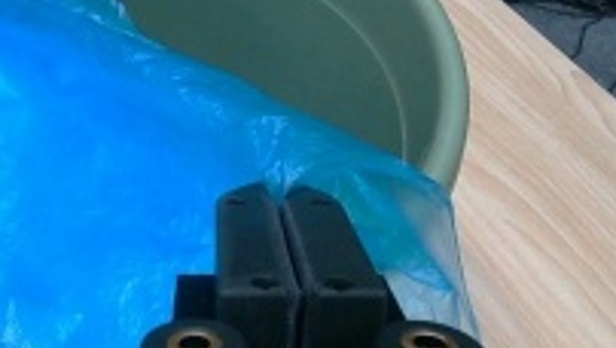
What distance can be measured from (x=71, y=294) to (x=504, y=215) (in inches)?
13.51

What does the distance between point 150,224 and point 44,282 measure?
26 millimetres

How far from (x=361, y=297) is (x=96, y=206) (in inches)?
3.49

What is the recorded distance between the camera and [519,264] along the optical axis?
40.8cm

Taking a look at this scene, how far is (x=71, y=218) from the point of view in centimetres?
14.6

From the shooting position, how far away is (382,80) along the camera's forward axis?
244 millimetres

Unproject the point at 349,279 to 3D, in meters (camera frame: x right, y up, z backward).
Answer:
(0.005, -0.013, -0.081)

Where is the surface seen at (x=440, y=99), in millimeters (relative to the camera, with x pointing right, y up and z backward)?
(36, 21, -197)

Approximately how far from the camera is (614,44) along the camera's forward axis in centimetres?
155.9

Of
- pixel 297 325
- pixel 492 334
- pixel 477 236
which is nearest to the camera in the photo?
pixel 297 325

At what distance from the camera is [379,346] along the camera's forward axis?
0.073 m

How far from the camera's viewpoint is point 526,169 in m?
0.457

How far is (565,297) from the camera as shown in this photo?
0.397m

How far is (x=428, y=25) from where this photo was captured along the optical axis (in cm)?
21.8

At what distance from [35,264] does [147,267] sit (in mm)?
27

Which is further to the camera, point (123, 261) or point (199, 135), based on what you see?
point (199, 135)

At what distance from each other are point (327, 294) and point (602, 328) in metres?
0.355

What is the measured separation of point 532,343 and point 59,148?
0.299 m

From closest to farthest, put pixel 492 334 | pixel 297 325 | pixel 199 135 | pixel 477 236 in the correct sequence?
pixel 297 325 → pixel 199 135 → pixel 492 334 → pixel 477 236

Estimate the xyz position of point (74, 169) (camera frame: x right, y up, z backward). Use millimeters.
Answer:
(-57, 1, -155)

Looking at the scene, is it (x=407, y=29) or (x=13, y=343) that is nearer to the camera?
(x=13, y=343)

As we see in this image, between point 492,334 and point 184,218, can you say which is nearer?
point 184,218

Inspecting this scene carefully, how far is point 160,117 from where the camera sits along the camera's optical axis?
6.43 inches
